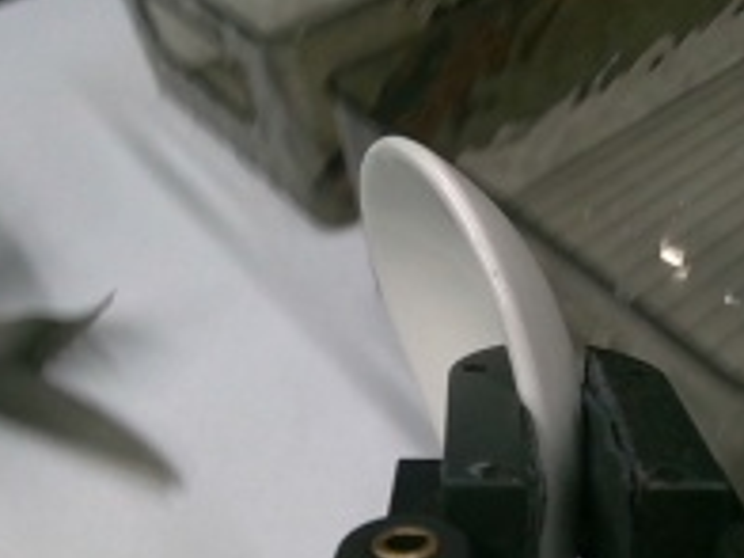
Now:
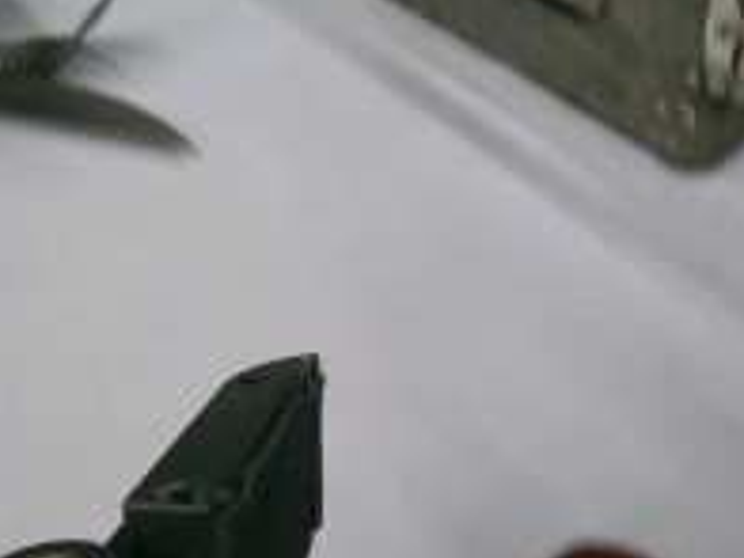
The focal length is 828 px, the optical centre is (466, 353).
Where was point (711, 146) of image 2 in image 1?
hidden
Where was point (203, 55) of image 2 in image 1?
[202, 355]
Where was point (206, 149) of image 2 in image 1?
[194, 484]
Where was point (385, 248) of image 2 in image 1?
out of view
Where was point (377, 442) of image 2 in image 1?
out of view
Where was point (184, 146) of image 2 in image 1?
[171, 480]
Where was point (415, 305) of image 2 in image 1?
out of view
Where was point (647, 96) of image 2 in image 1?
hidden
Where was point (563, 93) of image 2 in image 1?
hidden
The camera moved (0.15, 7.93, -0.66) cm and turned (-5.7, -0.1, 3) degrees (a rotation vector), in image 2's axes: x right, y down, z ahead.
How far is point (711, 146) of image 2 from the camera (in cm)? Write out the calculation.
Same point in image 1: hidden, so can't triangulate
Estimated depth ≈ 21.2 cm
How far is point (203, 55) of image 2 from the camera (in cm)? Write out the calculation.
Same point in image 1: (202, 355)
Lens distortion: small
Corrected for the turn = (202, 355) rotated by (5.7, 0.1, -3) degrees = (201, 286)
Parallax in y = 286 − 55 = 231 px
Pixels from centre = 286 − 353 = -67 px
Depth = (focal length × move down − pixels from centre × move ahead) / parallax = (828 × 7.93 − (-67) × (-0.66)) / 231 = (6566.04 − 44.22) / 231 = 6521.82 / 231 = 28.2 cm
